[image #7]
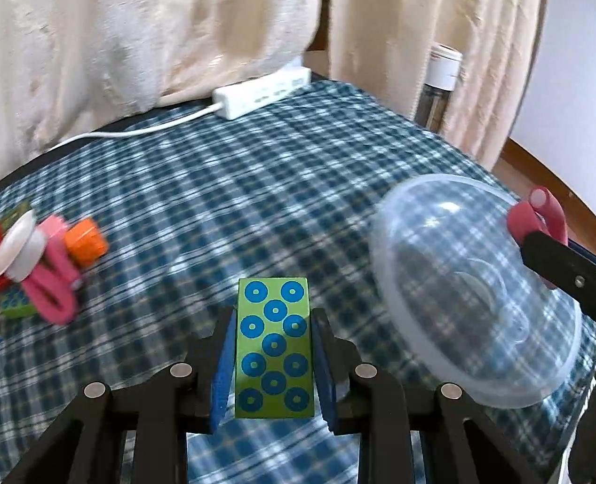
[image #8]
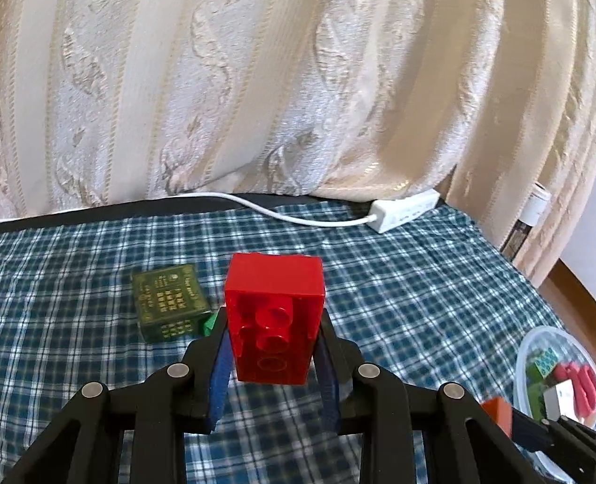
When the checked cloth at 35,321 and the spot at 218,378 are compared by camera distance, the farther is the checked cloth at 35,321.
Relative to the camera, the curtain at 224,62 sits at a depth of 0.312 m.
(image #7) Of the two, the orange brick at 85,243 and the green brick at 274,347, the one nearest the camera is the green brick.
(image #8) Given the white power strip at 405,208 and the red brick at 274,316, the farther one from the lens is the white power strip.
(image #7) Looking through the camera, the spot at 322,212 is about 0.263 m away.
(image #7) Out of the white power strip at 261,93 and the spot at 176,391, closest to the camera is the spot at 176,391.
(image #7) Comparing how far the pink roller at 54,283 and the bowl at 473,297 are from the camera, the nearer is the pink roller.
